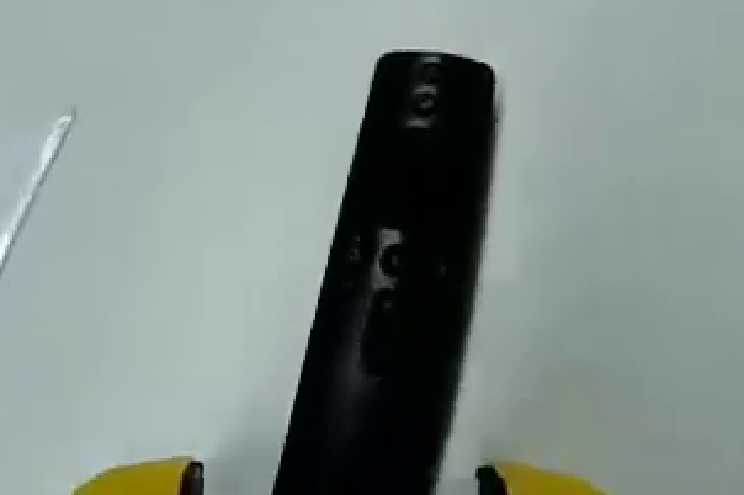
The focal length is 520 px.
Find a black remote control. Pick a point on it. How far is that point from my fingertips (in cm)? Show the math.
Where the fingertips would meet: pixel (338, 404), depth ≈ 12.4 cm
Black remote control: pixel (380, 373), depth ≈ 12.6 cm
Forward = object depth - fingertip depth = 12.6 - 12.4 = 0.2 cm
Right of the fingertips ≈ 1.1 cm
Down from the fingertips ≈ -0.8 cm
Straight-line distance = sqrt(forward^2 + right^2 + down^2) = sqrt(0.2^2 + 1.1^2 + (-0.8)^2) = 1.4 cm
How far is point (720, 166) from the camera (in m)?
0.15
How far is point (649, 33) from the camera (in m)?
0.17
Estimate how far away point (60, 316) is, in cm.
15.5
